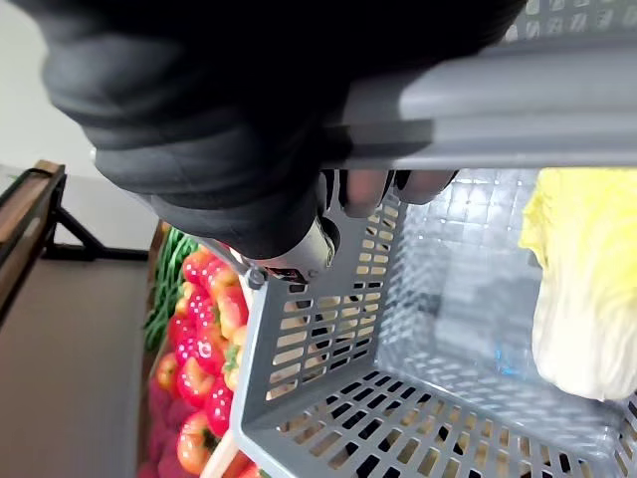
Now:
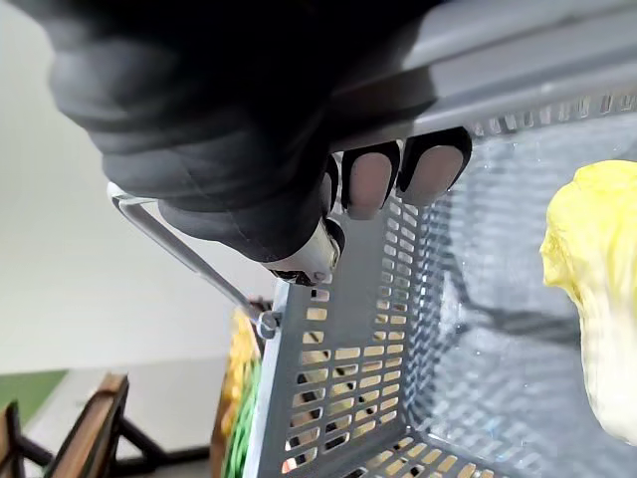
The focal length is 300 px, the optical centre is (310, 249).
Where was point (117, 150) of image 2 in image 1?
on the gripper
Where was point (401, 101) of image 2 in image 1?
on the gripper
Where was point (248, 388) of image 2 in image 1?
hidden
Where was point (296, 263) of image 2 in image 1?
on the gripper
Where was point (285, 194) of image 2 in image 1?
on the gripper
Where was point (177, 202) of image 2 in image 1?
on the gripper
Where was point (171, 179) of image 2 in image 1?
on the gripper
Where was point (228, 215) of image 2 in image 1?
on the gripper
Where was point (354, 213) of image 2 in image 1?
on the gripper
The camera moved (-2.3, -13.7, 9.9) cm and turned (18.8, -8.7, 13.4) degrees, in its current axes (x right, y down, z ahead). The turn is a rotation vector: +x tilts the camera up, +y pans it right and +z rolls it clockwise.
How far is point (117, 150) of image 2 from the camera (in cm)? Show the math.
Match in image 1: it moves with the camera, so can't triangulate
Estimated depth ~ 5.4 cm
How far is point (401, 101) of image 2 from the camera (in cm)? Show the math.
Match in image 1: it moves with the camera, so can't triangulate
Estimated depth ~ 6.4 cm
